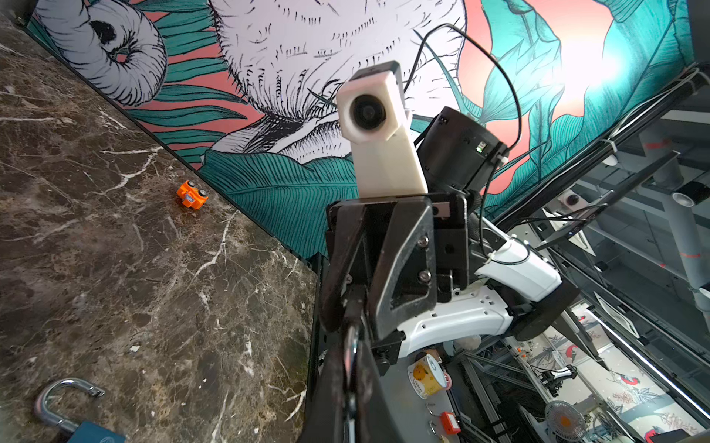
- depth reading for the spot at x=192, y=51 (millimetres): 495
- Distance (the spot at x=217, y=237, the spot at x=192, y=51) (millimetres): 355
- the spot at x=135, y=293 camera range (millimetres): 287
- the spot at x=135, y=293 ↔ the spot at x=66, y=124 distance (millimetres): 267
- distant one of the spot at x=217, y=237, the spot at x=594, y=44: spot at x=594, y=44
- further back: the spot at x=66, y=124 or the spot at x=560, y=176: spot at x=560, y=176
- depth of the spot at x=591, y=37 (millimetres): 514
